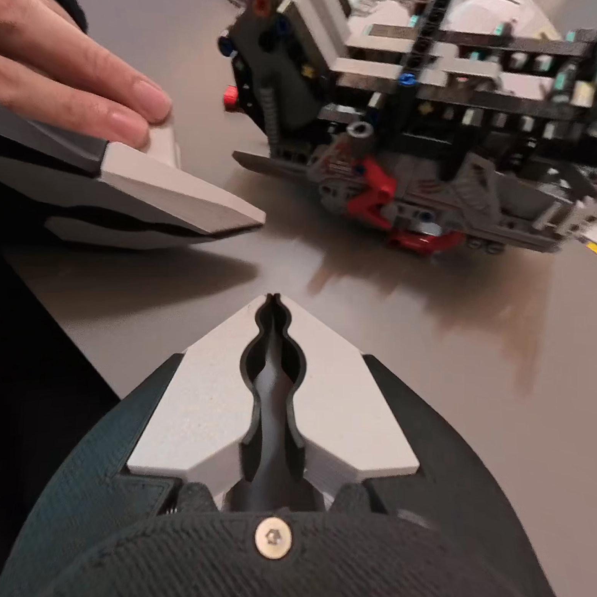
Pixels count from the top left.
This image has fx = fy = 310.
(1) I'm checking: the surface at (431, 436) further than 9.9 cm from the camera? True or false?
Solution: false
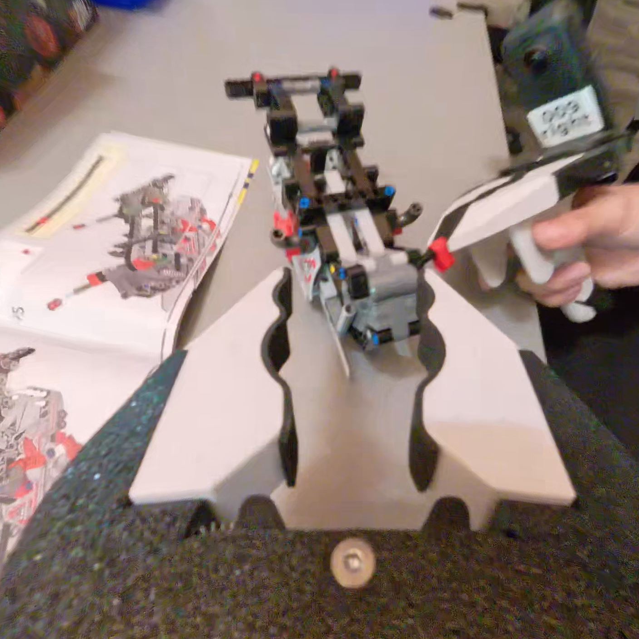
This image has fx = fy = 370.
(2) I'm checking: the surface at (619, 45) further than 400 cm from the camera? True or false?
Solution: false
